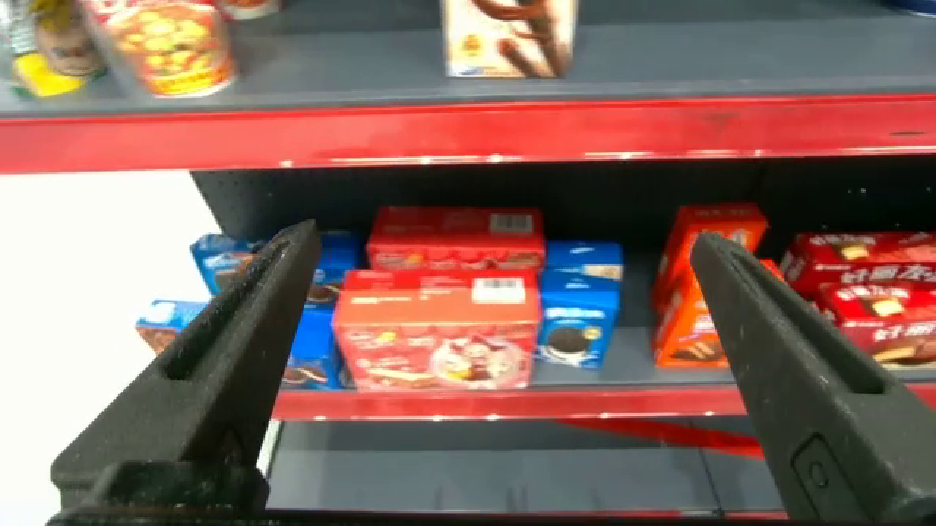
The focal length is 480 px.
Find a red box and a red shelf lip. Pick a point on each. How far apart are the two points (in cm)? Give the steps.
Red box: pixel (436, 328), depth ≈ 52.8 cm
Red shelf lip: pixel (863, 124), depth ≈ 33.1 cm
Offset in the image plane ≈ 34.7 cm
Depth offset = 52.8 - 33.1 = 19.7 cm
Distance = √(offset in the image plane² + depth offset²) = √(34.7² + 19.7²) = 39.9 cm
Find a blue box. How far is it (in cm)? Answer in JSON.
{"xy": [579, 297], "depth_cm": 56.9}
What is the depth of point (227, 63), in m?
0.359
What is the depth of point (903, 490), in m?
0.065
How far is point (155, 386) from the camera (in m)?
0.076
